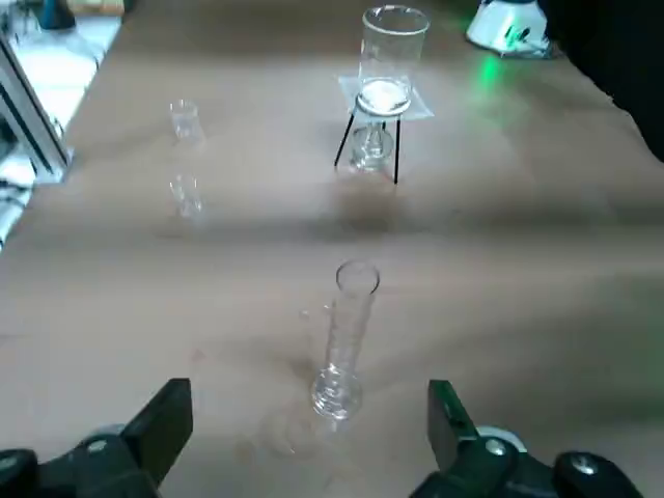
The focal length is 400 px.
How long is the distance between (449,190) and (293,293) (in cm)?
34.3

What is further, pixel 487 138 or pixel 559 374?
pixel 487 138

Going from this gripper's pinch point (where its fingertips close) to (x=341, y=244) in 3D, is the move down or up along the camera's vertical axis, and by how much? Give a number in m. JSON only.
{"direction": "up", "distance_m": 0.066}

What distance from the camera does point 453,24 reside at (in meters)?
1.174

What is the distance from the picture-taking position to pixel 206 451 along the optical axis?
416 mm

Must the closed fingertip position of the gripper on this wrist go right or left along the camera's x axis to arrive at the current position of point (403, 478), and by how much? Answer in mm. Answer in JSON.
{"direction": "right", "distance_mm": 80}

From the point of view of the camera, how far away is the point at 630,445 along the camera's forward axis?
1.477 feet

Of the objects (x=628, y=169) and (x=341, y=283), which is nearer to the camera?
(x=341, y=283)

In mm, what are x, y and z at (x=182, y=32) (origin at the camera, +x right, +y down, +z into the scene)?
(-388, -568, 1021)

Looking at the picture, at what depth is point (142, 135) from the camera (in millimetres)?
744

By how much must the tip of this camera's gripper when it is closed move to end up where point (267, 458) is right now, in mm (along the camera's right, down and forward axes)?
(-61, 161, 260)

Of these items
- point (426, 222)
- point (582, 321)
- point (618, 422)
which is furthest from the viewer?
point (426, 222)

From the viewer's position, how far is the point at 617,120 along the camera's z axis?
89.1 cm

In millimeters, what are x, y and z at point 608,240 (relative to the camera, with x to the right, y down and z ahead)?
(449, -24, 652)

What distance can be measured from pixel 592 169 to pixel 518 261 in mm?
324

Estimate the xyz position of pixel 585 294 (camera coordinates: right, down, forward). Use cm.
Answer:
(36.5, 5.7, 57.9)

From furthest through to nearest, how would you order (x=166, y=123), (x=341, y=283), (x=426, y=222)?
(x=166, y=123), (x=426, y=222), (x=341, y=283)

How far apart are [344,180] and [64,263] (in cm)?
44.3

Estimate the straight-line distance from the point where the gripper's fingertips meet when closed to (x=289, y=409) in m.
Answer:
0.320

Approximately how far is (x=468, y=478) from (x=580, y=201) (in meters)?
0.762

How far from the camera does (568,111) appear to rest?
2.961ft

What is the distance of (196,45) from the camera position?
3.234ft

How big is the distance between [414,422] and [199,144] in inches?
23.20

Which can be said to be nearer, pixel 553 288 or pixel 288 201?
pixel 553 288

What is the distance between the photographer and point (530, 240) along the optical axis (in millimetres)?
640

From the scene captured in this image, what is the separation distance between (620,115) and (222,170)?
88.6 centimetres

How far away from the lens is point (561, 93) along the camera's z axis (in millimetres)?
953
